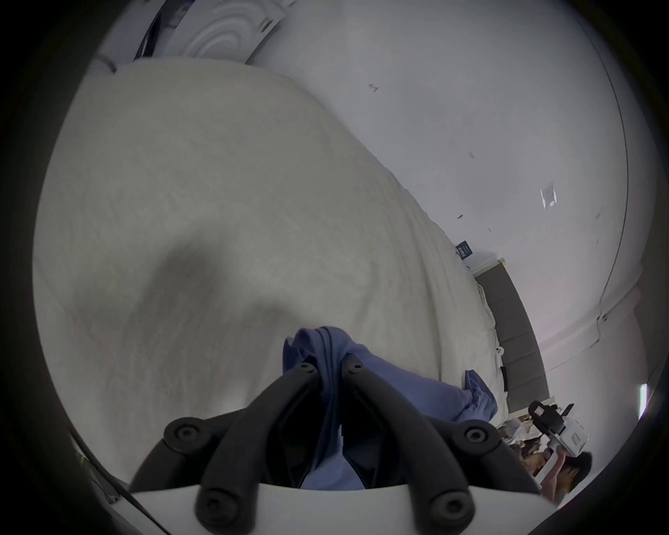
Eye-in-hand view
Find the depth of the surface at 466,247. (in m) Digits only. 1.345
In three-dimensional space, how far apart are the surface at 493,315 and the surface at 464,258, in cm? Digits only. 53.7
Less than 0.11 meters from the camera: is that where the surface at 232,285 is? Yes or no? No
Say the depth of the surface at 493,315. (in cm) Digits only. 108.8
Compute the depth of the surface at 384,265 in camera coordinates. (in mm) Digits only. 326
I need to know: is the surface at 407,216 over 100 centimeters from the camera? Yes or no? No
